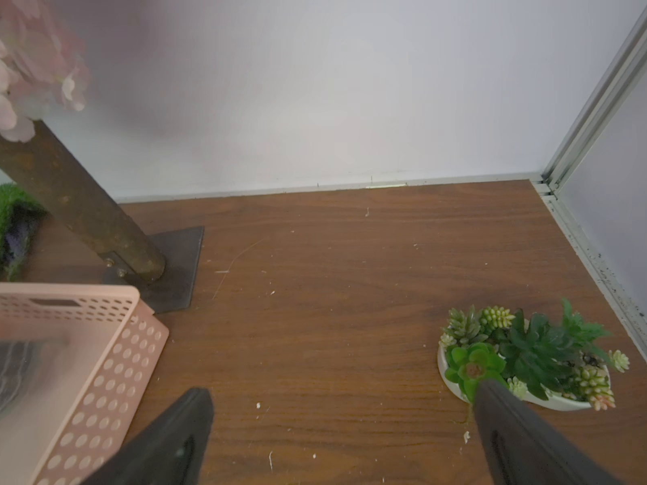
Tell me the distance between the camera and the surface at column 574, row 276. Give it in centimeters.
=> ~35.5 centimetres
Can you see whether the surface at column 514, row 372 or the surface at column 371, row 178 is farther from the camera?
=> the surface at column 371, row 178
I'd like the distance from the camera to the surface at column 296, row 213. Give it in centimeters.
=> ~47.8 centimetres
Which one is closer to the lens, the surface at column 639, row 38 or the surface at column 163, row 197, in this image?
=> the surface at column 639, row 38
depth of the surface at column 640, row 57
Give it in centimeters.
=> ~35.8 centimetres
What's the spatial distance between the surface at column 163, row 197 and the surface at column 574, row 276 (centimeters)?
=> ~68.9 centimetres
